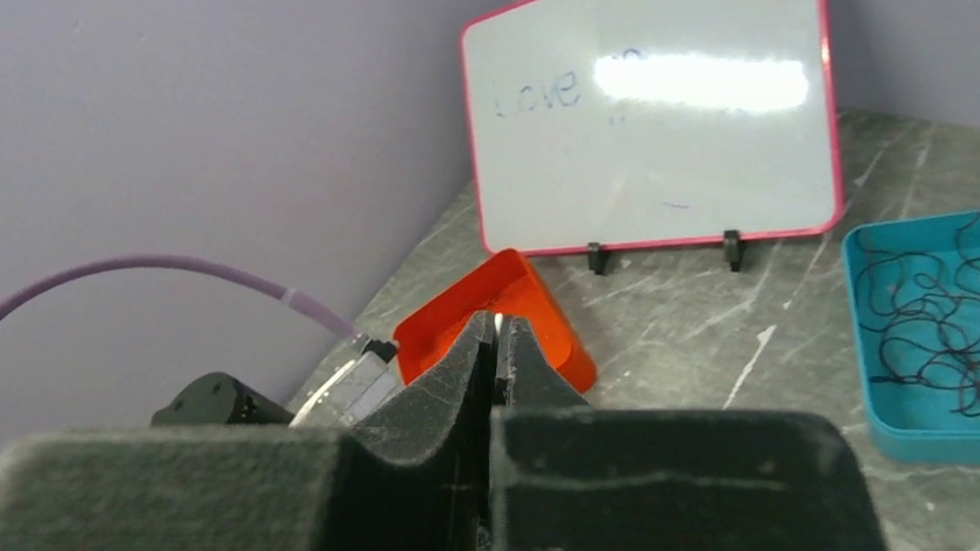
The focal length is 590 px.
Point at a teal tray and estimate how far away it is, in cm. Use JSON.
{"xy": [922, 433], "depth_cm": 40.0}
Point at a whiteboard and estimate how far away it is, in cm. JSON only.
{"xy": [649, 81], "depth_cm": 61.3}
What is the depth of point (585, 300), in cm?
66.9
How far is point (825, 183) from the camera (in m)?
0.528
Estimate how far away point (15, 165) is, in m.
0.552
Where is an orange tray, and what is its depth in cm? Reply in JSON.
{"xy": [500, 287], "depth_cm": 72.6}
